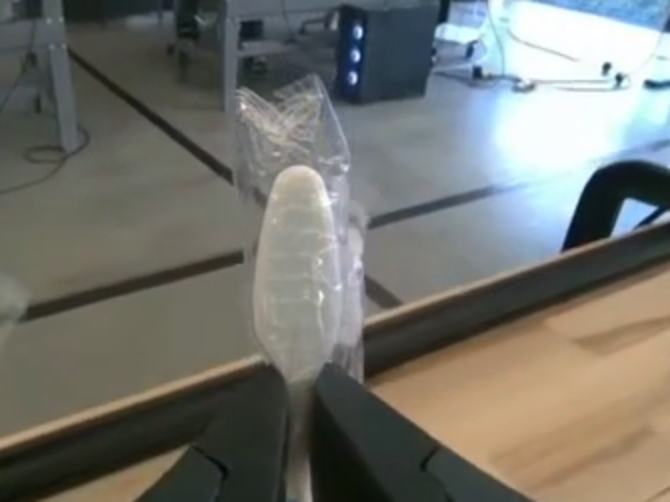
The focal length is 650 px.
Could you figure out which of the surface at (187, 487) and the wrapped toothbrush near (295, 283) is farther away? the wrapped toothbrush near (295, 283)
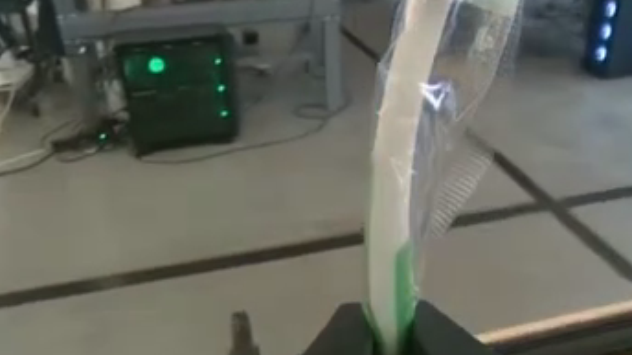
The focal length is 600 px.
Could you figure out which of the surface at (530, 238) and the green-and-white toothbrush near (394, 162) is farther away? the surface at (530, 238)
